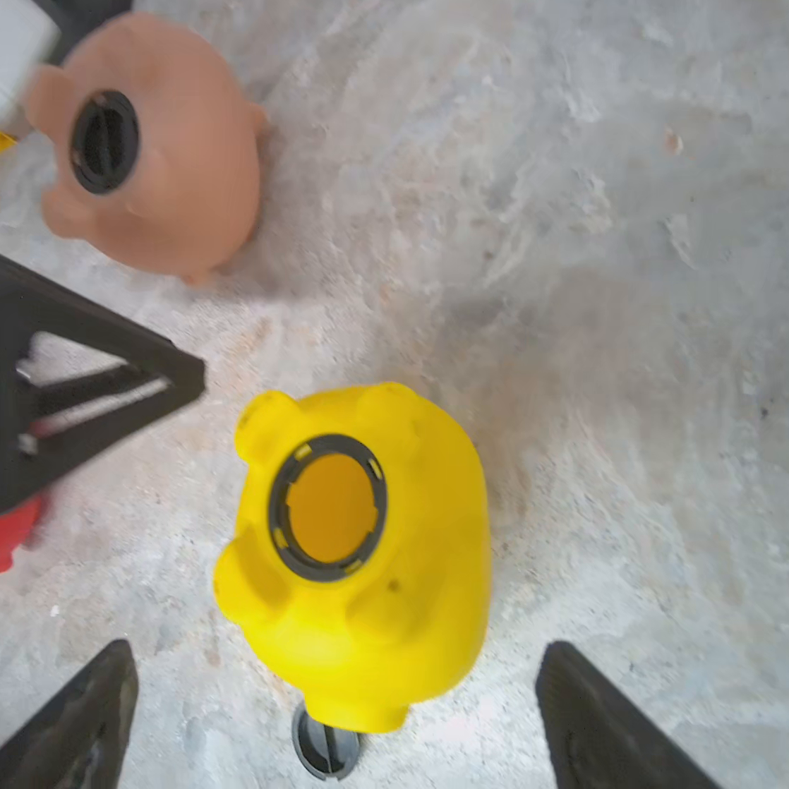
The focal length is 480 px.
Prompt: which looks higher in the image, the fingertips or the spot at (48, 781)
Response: the fingertips

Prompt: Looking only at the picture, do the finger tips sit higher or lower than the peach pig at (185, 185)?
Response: lower

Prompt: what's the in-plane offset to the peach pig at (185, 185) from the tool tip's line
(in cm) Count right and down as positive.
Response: -7.3, -6.9

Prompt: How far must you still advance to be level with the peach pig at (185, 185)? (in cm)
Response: 17.6

